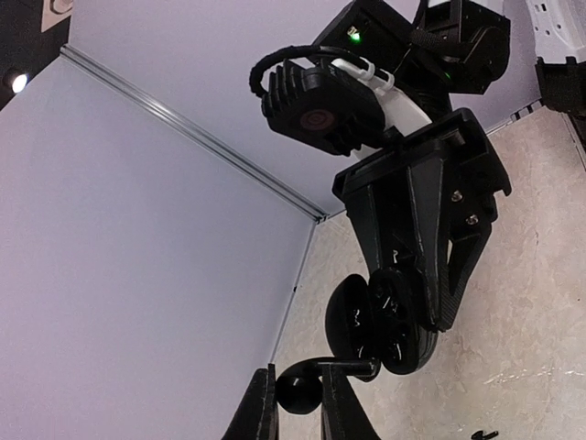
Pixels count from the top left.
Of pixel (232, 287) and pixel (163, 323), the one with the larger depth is pixel (232, 287).
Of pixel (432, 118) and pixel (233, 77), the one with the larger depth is pixel (233, 77).
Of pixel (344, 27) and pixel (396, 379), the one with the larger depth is pixel (396, 379).
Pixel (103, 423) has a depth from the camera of 0.51 m.
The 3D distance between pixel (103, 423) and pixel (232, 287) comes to 0.46 m.
